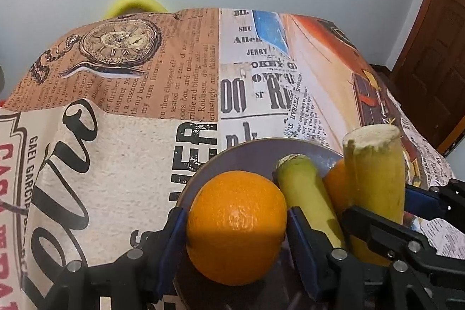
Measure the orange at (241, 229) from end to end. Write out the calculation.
True size ~ 4.9 cm
Edge pixels: (188, 218), (283, 238)
Size in pixels = sqrt((283 - 188)**2 + (238 - 218)**2) = 97 px
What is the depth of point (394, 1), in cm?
105.4
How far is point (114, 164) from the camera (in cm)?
17.6
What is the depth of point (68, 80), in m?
0.20
